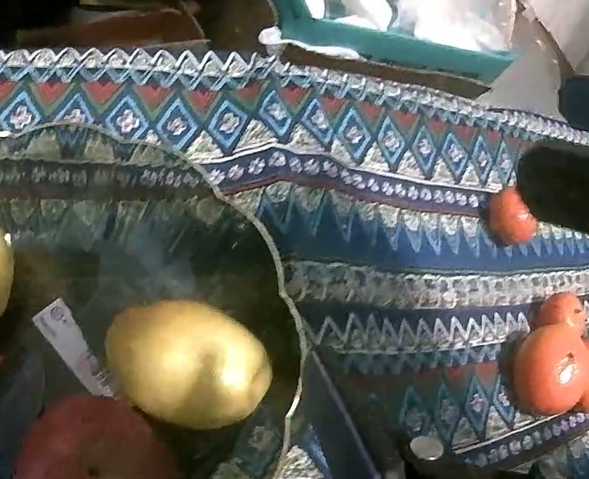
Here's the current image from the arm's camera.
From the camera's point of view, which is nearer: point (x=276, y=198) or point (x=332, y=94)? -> point (x=276, y=198)
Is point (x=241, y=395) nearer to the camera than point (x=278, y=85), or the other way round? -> point (x=241, y=395)
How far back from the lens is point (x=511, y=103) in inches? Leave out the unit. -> 49
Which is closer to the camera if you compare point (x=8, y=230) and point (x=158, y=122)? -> point (x=8, y=230)
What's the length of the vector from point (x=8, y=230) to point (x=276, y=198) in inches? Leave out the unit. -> 6
